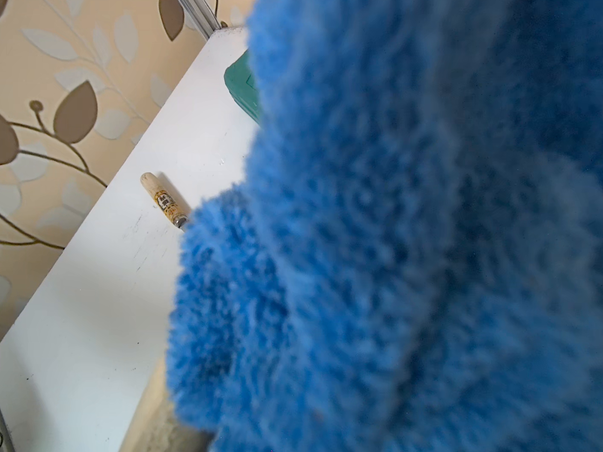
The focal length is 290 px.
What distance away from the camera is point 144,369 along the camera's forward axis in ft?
1.03

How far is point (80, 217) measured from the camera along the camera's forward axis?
57.0 cm

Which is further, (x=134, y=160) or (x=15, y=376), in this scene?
(x=134, y=160)

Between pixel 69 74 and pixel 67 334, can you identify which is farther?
pixel 69 74

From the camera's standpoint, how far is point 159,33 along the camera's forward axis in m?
0.60

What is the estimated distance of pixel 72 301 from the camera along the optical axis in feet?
1.39

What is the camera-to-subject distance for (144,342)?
0.33m

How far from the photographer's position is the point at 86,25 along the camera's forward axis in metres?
0.50

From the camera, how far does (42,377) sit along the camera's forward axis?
378 millimetres

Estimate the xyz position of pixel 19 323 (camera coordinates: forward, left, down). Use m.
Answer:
(0.457, 0.461, 0.149)

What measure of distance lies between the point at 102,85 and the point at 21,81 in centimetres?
12.0

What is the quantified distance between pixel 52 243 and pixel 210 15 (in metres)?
0.55

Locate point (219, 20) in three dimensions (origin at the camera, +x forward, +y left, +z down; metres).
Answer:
(0.632, 0.182, -0.425)

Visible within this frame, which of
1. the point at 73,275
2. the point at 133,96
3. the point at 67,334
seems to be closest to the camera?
the point at 67,334

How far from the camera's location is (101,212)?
1.635 ft

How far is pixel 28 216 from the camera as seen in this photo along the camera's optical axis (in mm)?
506

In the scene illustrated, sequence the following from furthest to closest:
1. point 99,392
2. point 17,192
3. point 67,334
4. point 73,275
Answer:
point 17,192
point 73,275
point 67,334
point 99,392

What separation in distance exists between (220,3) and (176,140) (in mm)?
309

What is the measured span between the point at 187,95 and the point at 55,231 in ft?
1.17

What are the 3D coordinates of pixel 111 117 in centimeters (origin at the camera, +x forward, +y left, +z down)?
(56.8, 38.4, -20.4)

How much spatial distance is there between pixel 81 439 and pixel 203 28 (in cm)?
72.2

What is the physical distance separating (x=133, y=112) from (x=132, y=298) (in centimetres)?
41.0
